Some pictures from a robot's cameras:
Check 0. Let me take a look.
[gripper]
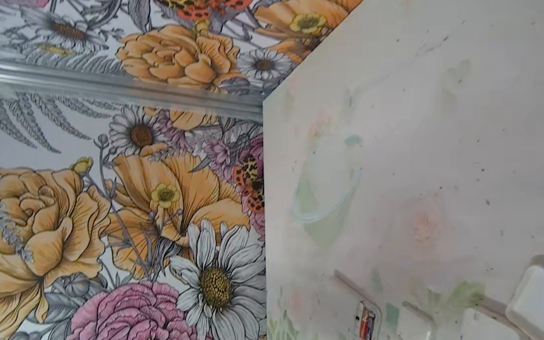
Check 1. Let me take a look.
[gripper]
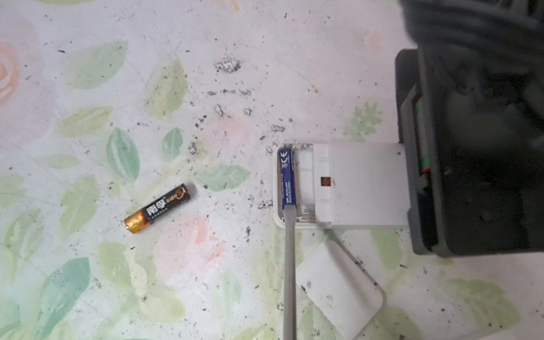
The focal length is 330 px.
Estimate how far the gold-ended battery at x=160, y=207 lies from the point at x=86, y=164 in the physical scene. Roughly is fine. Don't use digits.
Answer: six centimetres
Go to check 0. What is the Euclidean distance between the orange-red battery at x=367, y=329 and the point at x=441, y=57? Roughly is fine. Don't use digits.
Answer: thirty-five centimetres
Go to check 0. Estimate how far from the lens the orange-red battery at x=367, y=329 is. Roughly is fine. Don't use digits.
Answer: forty-five centimetres
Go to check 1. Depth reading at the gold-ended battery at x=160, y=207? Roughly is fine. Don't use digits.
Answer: twenty-one centimetres
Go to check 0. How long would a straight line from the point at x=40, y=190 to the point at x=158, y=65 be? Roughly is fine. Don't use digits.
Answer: thirty-six centimetres
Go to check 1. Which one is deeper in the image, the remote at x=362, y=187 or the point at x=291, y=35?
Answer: the point at x=291, y=35
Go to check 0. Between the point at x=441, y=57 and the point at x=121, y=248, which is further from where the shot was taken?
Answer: the point at x=121, y=248
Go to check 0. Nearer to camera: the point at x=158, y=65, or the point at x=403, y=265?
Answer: the point at x=403, y=265
